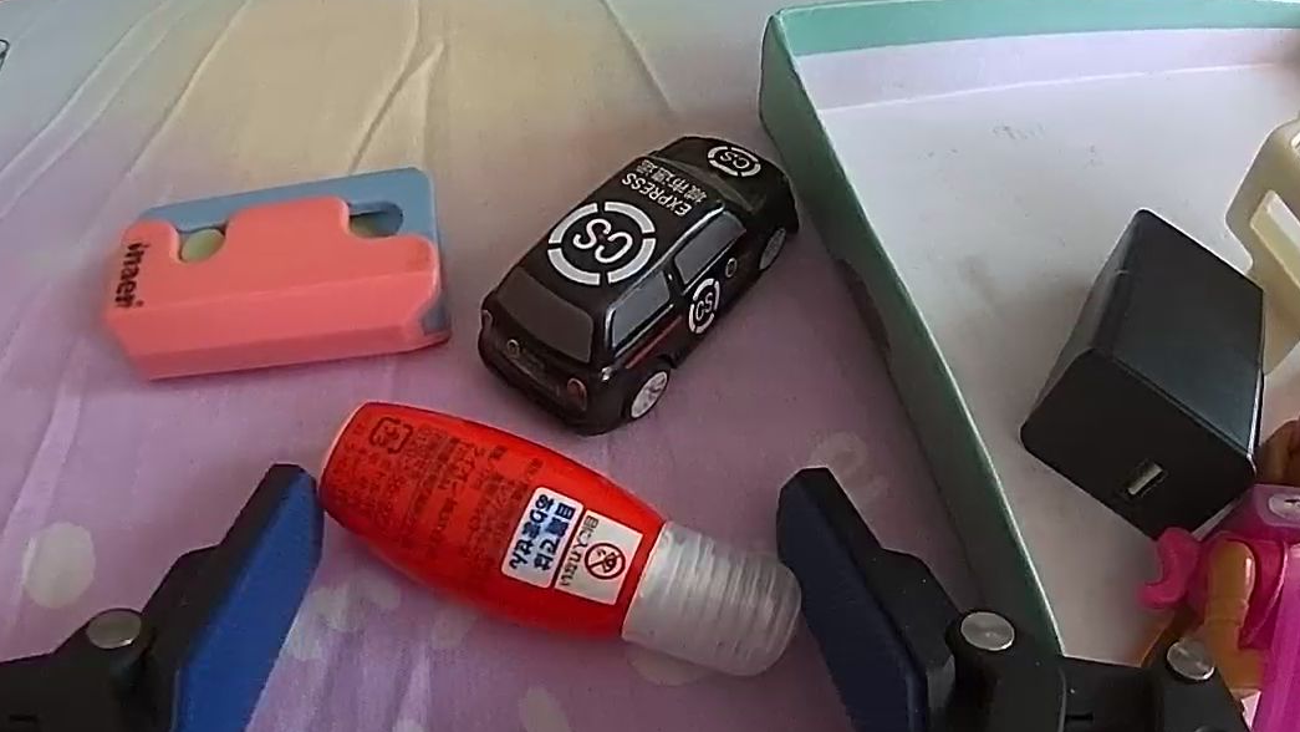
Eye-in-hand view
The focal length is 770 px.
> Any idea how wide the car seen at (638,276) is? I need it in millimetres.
35 mm
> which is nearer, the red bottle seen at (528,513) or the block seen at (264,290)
the red bottle
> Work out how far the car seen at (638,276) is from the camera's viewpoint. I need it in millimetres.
124 mm
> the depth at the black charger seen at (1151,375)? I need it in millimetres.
94 mm
